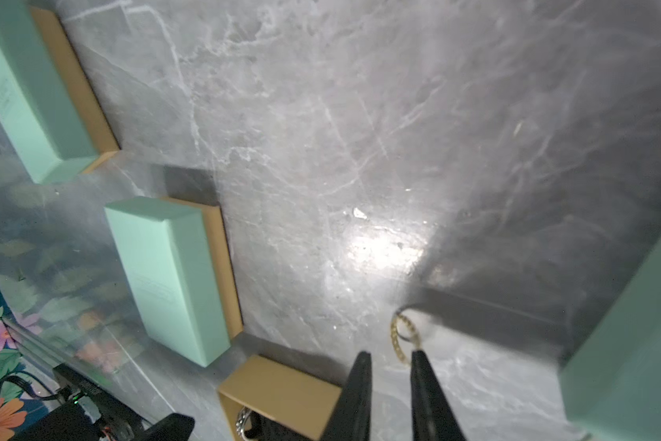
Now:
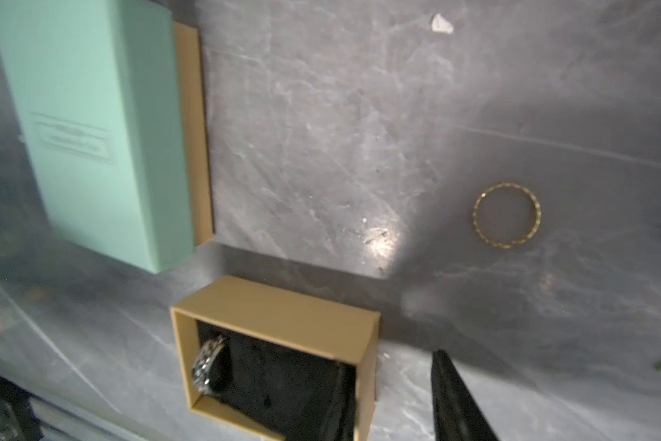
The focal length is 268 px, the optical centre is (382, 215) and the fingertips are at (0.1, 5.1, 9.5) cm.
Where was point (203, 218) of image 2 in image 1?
[234, 320]
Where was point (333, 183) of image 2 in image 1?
[311, 302]
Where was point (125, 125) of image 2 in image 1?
[180, 286]
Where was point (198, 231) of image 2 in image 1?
[231, 331]
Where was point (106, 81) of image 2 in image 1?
[168, 264]
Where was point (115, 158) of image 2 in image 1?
[176, 302]
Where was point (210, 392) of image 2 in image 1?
[247, 440]
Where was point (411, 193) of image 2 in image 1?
[361, 313]
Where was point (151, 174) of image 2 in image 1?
[197, 308]
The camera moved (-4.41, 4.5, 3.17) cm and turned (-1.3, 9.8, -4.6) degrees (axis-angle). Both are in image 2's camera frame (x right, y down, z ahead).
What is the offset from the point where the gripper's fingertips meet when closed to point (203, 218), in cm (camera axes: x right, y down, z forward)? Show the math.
In image 1: (234, 320)
Lens distortion: small, but non-square pixels can throw off triangulation
Depth: about 11.0 cm
Right of the camera = (x - centre x) * depth / focal length = (203 - 382) * 11.0 / 268 = -7.3 cm
Down from the camera = (y - centre y) * depth / focal length = (218 - 215) * 11.0 / 268 = 0.1 cm
Offset = (right, down, depth) - fingertips = (-7.3, 0.1, 11.0) - (0.1, 5.1, 9.5) = (-7.4, -5.0, 1.5) cm
Between the fingers? no
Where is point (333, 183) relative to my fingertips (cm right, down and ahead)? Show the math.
In image 1: (311, 302)
Lens distortion: small, but non-square pixels can throw off triangulation
Depth: about 9.6 cm
Right of the camera = (x - centre x) * depth / focal length = (333 - 382) * 9.6 / 268 = -1.8 cm
Down from the camera = (y - centre y) * depth / focal length = (183 - 215) * 9.6 / 268 = -1.1 cm
Offset = (right, down, depth) - fingertips = (-1.8, -1.1, 9.6) - (0.1, 5.1, 9.5) = (-1.9, -6.2, 0.1) cm
Between the fingers? no
